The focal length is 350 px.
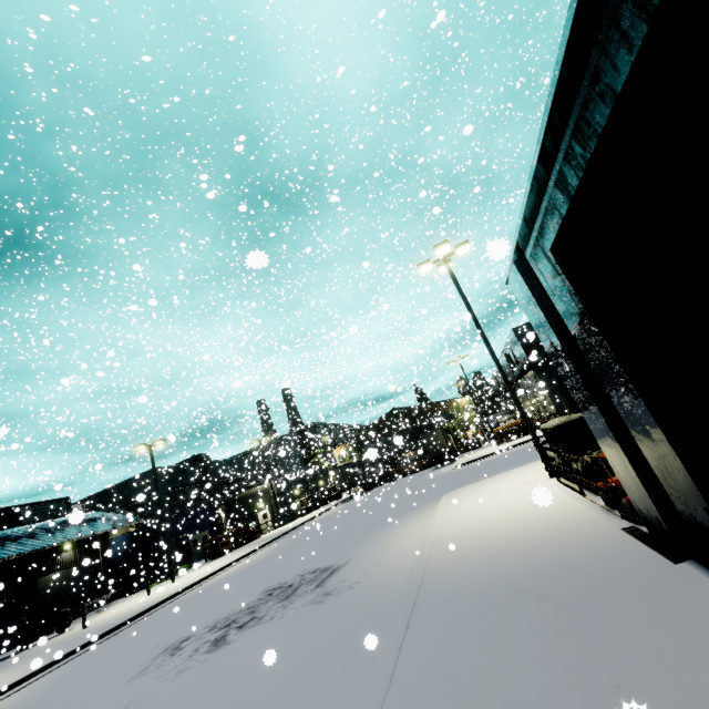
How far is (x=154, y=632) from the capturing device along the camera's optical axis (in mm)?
13281

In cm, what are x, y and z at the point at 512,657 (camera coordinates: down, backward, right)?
(342, -400, 178)

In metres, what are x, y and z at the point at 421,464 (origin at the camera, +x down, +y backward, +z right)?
(17.41, -56.00, 10.59)

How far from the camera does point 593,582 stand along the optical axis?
493 centimetres

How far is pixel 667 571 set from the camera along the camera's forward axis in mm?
4539

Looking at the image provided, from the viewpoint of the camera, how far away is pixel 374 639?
11.7 feet

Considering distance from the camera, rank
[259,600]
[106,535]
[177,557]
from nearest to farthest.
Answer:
[177,557]
[259,600]
[106,535]

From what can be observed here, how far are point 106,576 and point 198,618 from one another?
31.5 m

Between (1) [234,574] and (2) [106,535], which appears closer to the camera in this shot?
(1) [234,574]

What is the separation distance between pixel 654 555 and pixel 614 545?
2.55ft

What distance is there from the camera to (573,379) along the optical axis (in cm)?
593

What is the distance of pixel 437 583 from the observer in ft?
22.9

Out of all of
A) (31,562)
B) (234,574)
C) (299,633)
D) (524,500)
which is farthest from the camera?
(31,562)

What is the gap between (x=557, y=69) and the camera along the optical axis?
292 centimetres

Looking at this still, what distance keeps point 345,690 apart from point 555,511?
6.26m

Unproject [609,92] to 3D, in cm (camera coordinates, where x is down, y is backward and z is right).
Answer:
(-211, -286, 206)

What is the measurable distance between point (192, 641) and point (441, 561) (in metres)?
7.84

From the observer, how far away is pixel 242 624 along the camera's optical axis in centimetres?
1012

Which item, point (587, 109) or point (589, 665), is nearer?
point (587, 109)

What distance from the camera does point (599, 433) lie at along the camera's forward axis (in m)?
5.84

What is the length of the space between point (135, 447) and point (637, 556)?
29.6 meters

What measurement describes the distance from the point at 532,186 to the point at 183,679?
11.4m

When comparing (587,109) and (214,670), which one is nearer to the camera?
(587,109)
